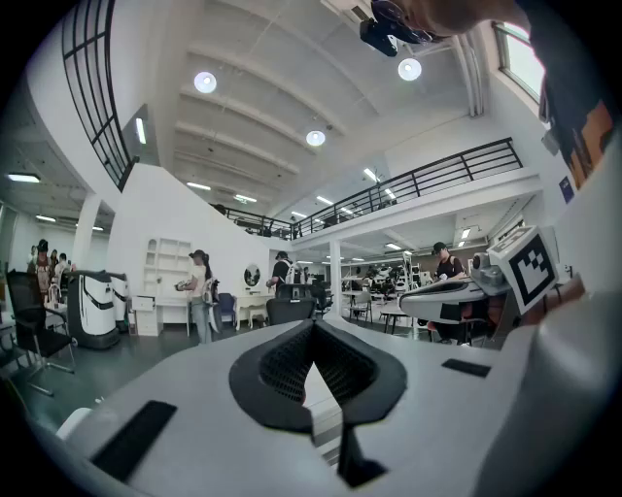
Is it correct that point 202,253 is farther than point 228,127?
No

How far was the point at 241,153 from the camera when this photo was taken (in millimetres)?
4130

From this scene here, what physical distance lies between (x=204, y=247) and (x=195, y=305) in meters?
1.508

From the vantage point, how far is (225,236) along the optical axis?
3077mm

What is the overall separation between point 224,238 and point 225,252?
33.8cm

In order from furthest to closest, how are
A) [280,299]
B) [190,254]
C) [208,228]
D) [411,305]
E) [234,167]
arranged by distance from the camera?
[234,167] > [208,228] > [190,254] > [280,299] > [411,305]

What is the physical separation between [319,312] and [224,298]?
89.11 inches

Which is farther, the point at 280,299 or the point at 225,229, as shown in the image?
the point at 225,229

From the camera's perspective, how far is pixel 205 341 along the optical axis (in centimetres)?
155.2

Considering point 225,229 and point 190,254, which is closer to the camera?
point 190,254

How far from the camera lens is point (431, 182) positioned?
2.680m

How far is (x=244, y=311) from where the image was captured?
2.882 meters

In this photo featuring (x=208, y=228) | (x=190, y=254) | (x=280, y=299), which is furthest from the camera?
(x=208, y=228)

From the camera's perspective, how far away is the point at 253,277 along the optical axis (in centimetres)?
338.5

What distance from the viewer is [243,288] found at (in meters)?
3.146

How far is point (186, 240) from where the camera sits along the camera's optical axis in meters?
2.409

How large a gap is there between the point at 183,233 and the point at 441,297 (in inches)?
140.27

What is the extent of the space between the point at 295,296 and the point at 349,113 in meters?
4.656

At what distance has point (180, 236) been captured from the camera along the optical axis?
2.333 m

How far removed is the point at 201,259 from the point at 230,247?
1360mm

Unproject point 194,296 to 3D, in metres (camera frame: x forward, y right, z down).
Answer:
(1.623, -1.596, 0.667)

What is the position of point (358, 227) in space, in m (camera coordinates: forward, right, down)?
(3.785, 1.216, -0.535)

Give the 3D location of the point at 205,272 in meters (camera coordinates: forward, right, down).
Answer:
(1.785, -1.504, 0.349)
